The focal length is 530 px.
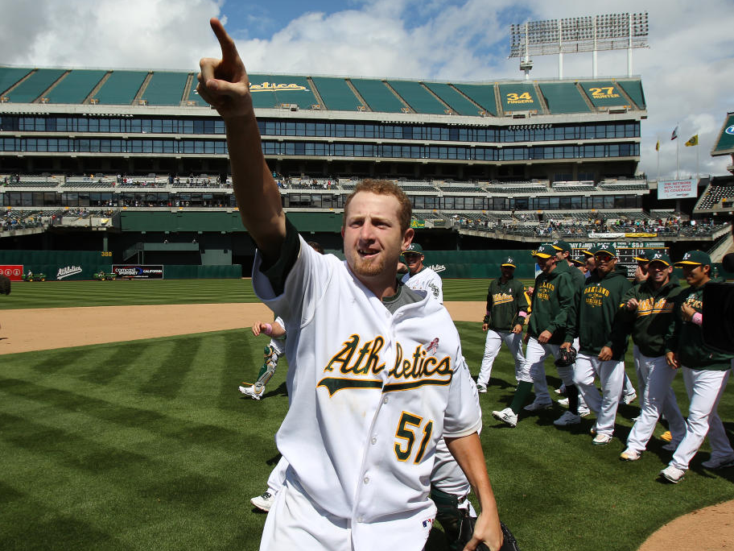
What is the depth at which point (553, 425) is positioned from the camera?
24.7ft

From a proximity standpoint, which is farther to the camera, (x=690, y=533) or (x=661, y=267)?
(x=661, y=267)

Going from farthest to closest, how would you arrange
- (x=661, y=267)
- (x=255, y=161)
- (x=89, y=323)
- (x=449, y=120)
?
(x=449, y=120), (x=89, y=323), (x=661, y=267), (x=255, y=161)

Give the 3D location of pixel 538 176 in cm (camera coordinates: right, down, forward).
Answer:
(1976, -1147, 6419)

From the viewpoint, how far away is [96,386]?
8.87 metres

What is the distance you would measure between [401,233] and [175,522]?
355 cm

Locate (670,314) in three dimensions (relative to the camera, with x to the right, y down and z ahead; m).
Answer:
(3.52, 0.46, 6.54)

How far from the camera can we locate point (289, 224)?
1.76m

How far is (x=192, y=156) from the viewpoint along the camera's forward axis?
186 feet

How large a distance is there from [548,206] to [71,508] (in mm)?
60680

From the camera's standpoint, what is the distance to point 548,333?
7449mm

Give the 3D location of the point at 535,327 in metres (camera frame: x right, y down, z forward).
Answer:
(2.46, 0.77, 8.03)

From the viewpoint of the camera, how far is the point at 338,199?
181 feet

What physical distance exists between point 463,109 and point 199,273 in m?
36.7

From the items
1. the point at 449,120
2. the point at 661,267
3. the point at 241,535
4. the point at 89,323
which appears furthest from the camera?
the point at 449,120

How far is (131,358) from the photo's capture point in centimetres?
1134

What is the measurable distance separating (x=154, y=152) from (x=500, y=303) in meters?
55.5

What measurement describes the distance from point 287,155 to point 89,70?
88.7 ft

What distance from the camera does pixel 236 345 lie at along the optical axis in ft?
43.0

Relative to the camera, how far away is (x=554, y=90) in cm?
6712

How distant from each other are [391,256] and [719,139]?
63692 mm

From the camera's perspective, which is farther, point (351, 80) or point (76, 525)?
point (351, 80)
